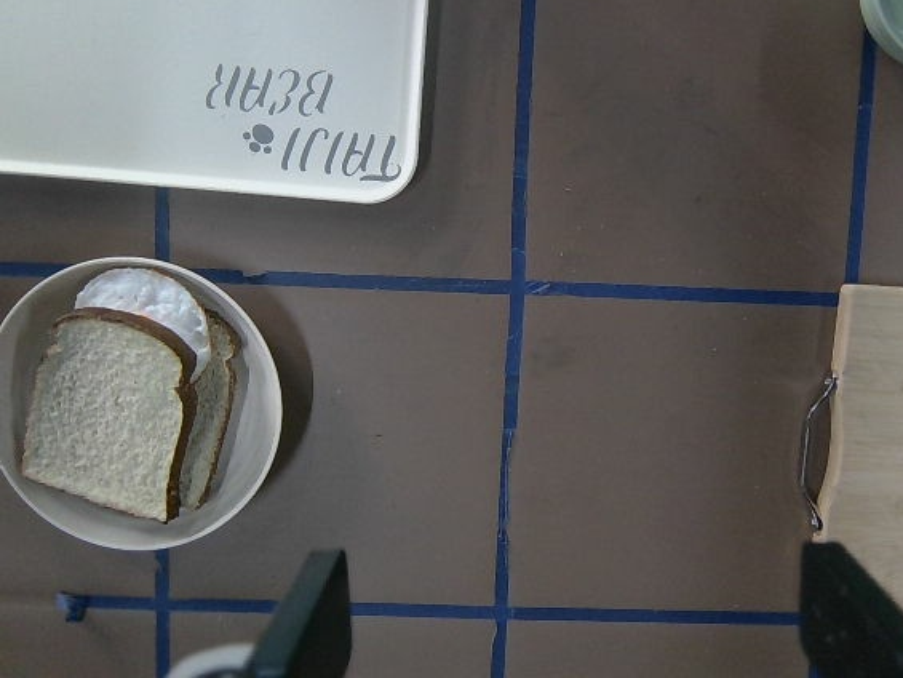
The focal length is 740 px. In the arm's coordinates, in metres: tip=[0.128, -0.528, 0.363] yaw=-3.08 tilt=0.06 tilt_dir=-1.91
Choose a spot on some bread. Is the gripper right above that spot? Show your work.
Bread: at (112, 413)
Where the gripper would land: (522, 356)
Offset right in the picture ≈ -0.267 m
Offset up in the picture ≈ -0.027 m
Picture right, in the arm's axes = (cos(yaw), sin(yaw)) = (cos(-3.08), sin(-3.08)) = (-0.998, -0.062)
Picture up, in the arm's axes = (-sin(yaw), cos(yaw)) = (0.062, -0.998)
Move = offset right · picture right + offset up · picture up = -0.267 · (-0.998, -0.062) + (-0.027) · (0.062, -0.998) = (0.265, 0.043) m
Goal = tip + move = (0.128, -0.528) + (0.265, 0.043) = (0.393, -0.485) m
Distance to move = √(0.265² + 0.043²) = 0.268 m
Lined up (within 0.02 m)? 0.268 ≥ 0.02, so no
